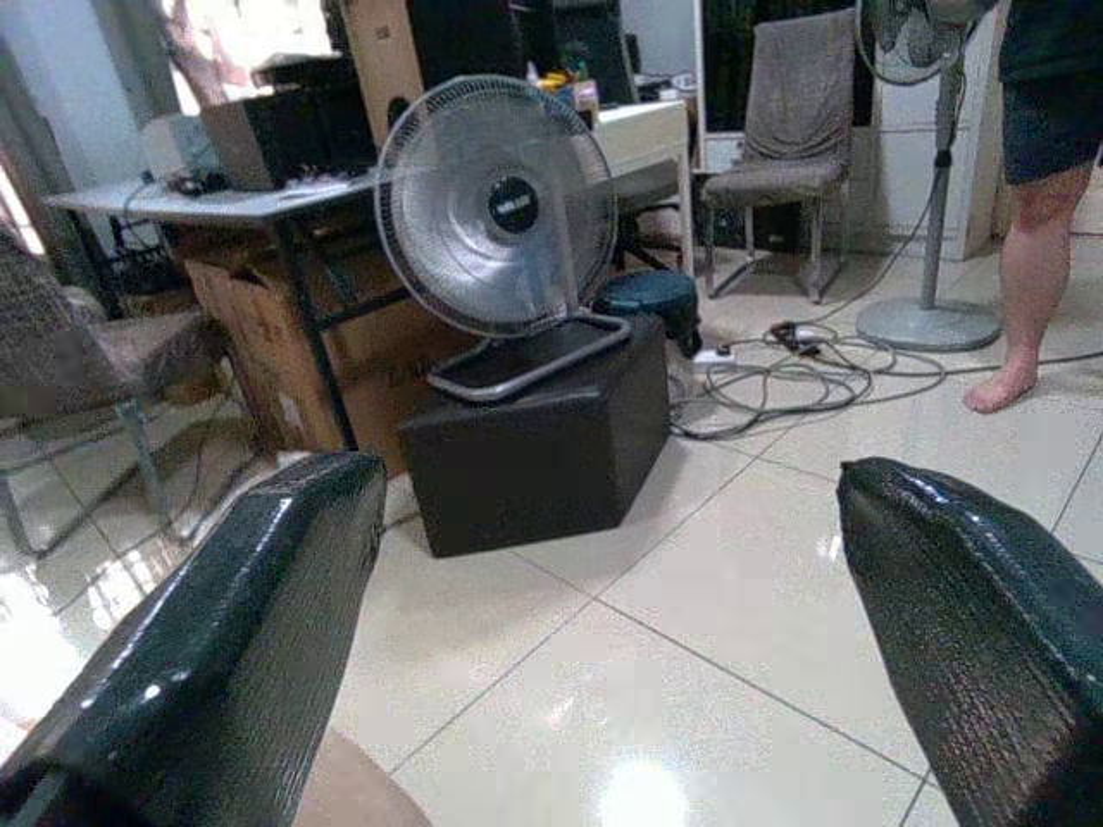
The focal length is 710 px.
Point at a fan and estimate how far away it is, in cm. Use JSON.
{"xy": [495, 198], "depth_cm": 116.4}
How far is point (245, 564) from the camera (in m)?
0.068
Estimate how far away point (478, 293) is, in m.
1.192
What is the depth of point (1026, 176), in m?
1.345
